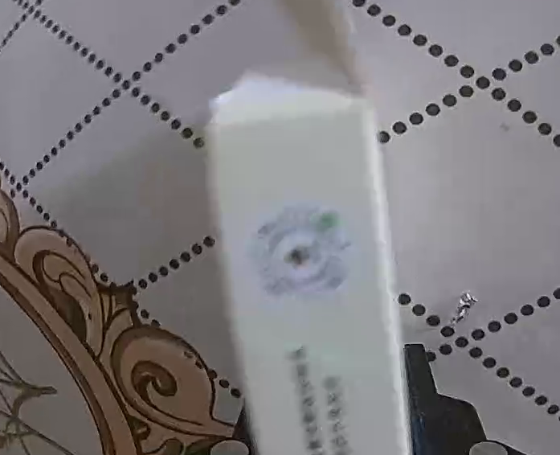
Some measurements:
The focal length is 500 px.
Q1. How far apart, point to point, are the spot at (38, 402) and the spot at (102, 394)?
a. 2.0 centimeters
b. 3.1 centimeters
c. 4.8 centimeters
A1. c.

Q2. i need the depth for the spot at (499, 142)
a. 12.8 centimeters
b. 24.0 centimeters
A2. a.

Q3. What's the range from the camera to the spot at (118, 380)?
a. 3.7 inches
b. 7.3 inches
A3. b.

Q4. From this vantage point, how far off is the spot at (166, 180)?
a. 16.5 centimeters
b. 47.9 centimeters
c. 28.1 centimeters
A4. a.

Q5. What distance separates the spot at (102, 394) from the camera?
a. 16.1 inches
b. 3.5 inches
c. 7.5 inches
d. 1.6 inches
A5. c.

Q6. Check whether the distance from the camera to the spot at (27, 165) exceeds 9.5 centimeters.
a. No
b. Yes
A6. b.

